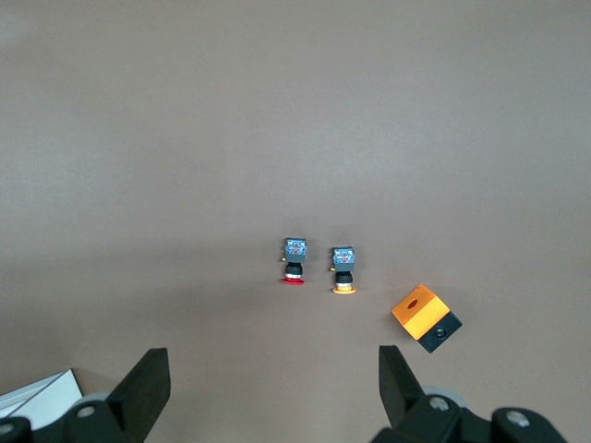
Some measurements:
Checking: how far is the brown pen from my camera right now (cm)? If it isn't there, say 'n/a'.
n/a
Can you tell how far pixel <395, 213> is from the camera (cm)?
61.2
At which pixel can you see an orange cube, and how far away, in cm? If it isn't there, say 'n/a'.
<424, 317>, 55.3 centimeters
